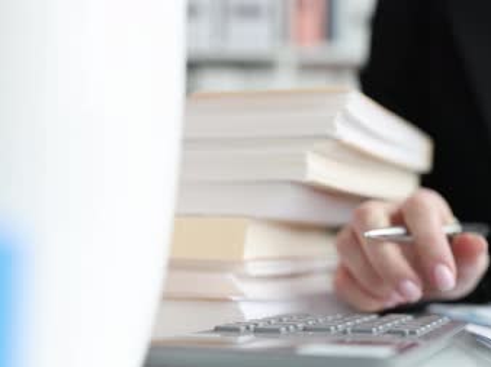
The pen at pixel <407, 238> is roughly 10 mm across.
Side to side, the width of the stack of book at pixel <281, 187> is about 184 mm.
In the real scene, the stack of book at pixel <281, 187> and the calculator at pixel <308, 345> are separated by 219 mm, point to point.
